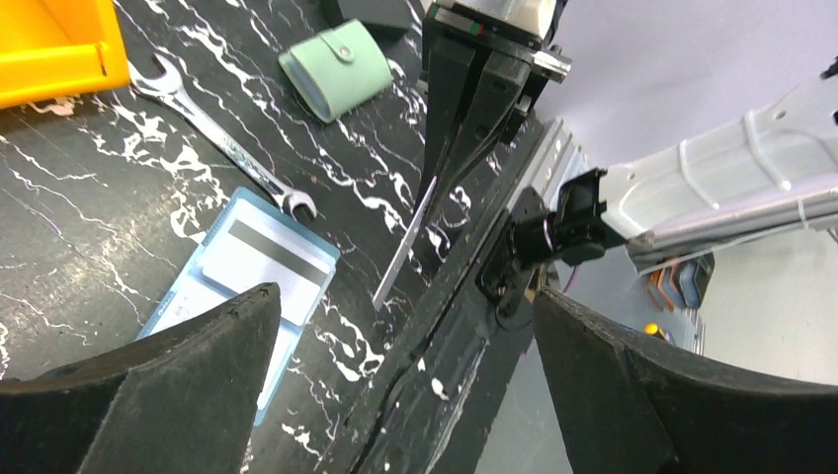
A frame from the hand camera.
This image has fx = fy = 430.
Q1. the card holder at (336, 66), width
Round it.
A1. 7 cm

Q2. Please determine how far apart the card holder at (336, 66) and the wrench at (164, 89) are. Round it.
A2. 15 cm

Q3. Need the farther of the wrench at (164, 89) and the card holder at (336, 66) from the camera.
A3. the card holder

